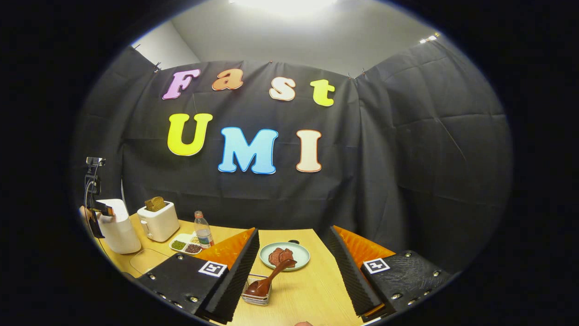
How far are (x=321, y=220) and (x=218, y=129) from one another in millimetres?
935

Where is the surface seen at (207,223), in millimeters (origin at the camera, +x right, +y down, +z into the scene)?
(-306, 252, 449)

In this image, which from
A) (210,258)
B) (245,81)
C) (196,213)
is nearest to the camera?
(210,258)

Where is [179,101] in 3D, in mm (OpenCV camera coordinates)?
(-780, -499, 756)

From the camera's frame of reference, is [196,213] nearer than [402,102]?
Yes

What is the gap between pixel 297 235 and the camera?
672 mm

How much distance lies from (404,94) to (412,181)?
590 mm

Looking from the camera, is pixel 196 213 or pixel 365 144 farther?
pixel 365 144

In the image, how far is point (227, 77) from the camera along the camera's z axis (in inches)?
33.55

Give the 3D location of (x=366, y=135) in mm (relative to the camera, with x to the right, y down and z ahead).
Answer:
(516, -212, 899)

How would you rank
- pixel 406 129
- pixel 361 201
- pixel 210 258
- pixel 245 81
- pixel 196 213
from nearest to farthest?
pixel 210 258, pixel 196 213, pixel 406 129, pixel 361 201, pixel 245 81

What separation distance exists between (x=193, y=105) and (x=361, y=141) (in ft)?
3.903

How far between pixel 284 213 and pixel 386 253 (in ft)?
2.768

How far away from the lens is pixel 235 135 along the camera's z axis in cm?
85.9

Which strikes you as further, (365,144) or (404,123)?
(365,144)

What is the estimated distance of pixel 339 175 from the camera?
961mm

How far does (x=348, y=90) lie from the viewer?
1.059m

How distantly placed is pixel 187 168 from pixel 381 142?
48.36 inches

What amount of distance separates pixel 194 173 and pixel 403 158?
1.215 metres

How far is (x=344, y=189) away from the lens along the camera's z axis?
0.942 m

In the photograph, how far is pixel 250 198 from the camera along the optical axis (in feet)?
2.769

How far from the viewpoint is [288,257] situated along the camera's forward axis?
459 millimetres

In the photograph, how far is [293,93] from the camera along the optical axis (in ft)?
3.183
